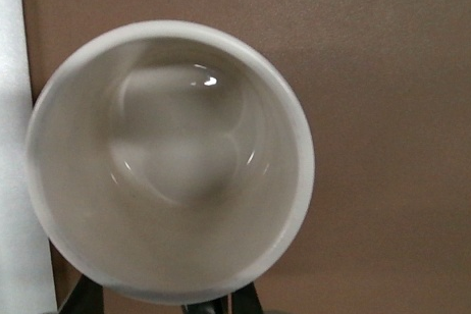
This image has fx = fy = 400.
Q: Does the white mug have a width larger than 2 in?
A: yes
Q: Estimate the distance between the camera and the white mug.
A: Around 8.0 in.
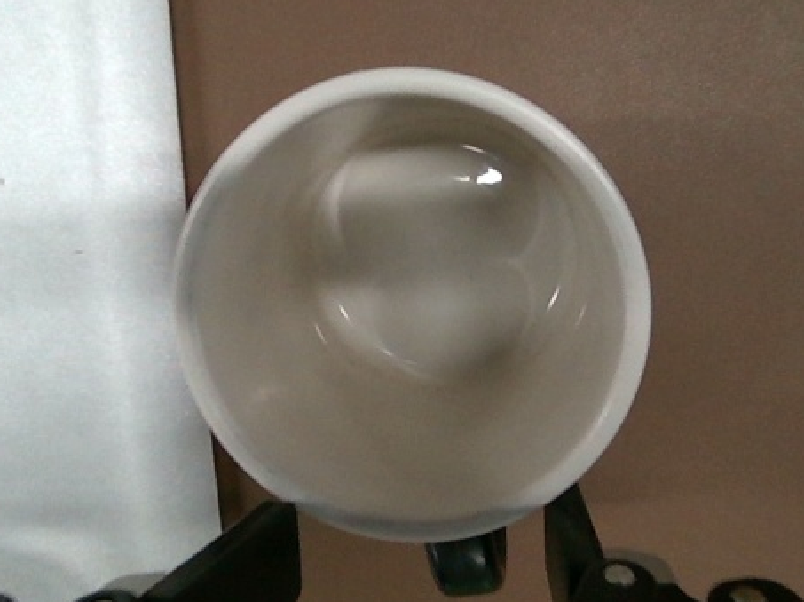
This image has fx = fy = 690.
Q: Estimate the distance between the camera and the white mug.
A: Around 8.1 in.
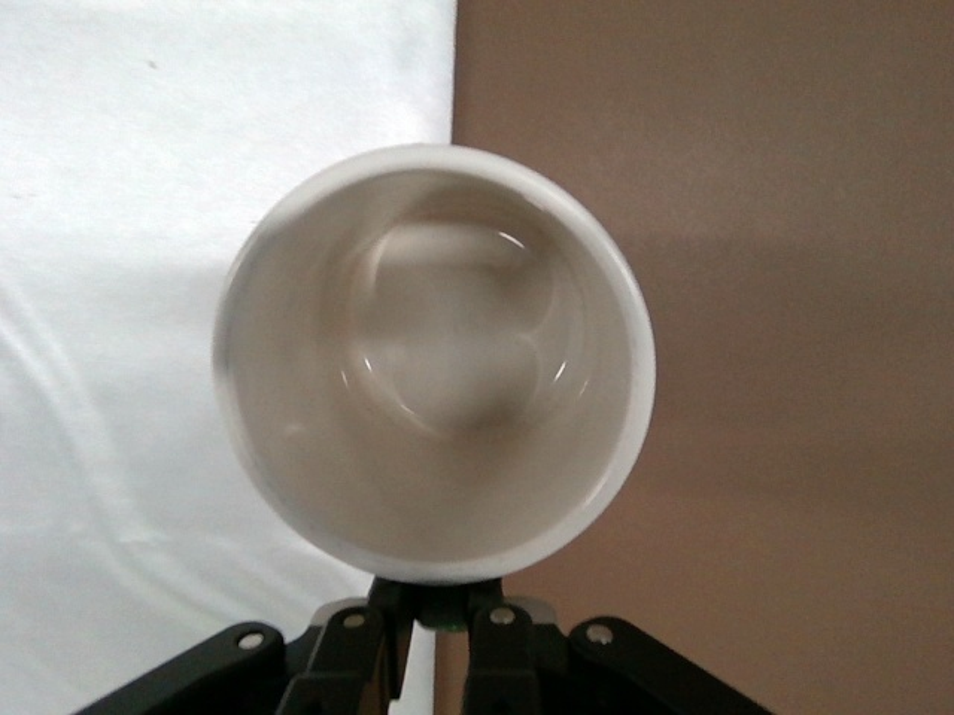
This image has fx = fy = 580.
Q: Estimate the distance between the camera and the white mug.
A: Around 7.9 in.
